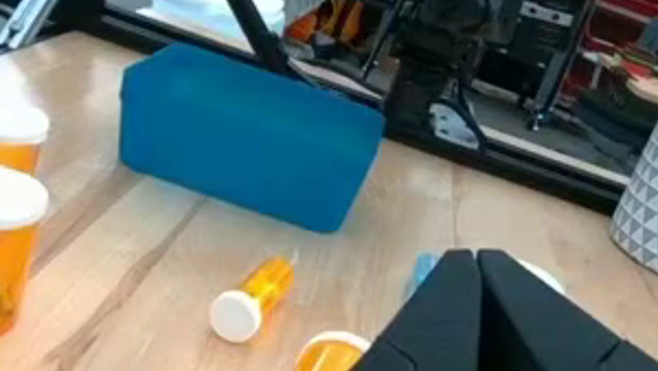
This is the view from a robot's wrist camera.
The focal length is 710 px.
(1) Length of the straight line joining the surface at (132, 73) and the surface at (643, 207)? Measure in centimeters.
Solution: 46.1
(2) Of the surface at (643, 207) and the surface at (132, 73), which is a longer way from the camera?
Solution: surface at (643, 207)
(3) Could you work out the distance between the surface at (165, 323) and the surface at (227, 71)? Measure in centimeters.
Solution: 27.4
(4) The surface at (227, 71) is it farther from camera than the surface at (165, 323)? Return a boolean.
Solution: True
(5) Distance from camera to the surface at (641, 295): does it exceed 150 centimetres? Return a boolean.
Solution: False
